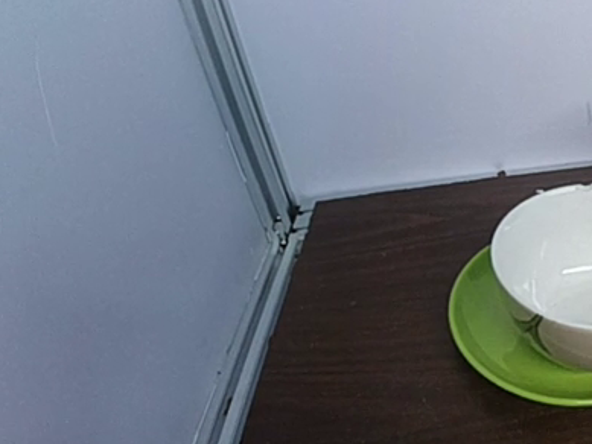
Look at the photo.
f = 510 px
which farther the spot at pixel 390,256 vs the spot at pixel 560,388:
the spot at pixel 390,256
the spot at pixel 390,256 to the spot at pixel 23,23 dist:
29.7 cm
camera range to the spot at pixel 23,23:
24.2 cm
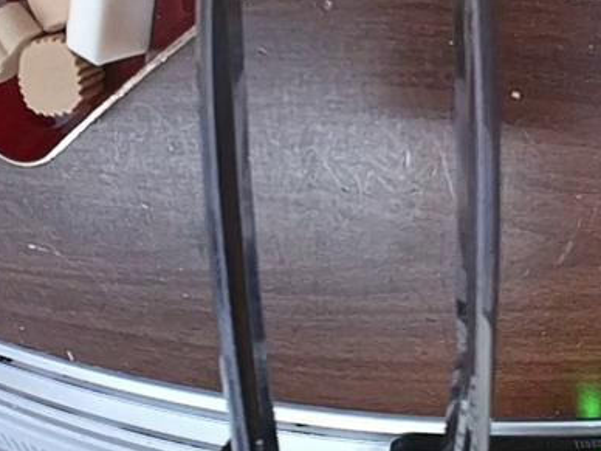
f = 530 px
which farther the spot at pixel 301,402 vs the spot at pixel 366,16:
the spot at pixel 301,402
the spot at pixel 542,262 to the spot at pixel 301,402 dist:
12.3 cm
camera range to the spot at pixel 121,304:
22.8 cm
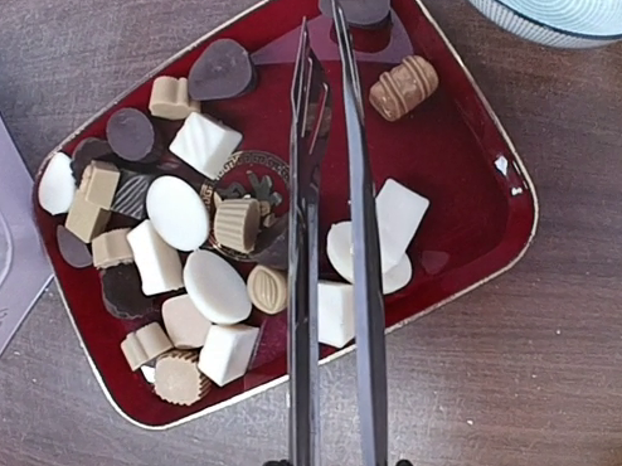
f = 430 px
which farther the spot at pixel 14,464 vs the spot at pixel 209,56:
the spot at pixel 14,464
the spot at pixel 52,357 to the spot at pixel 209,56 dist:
21.1 cm
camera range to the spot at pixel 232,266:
20.7 cm
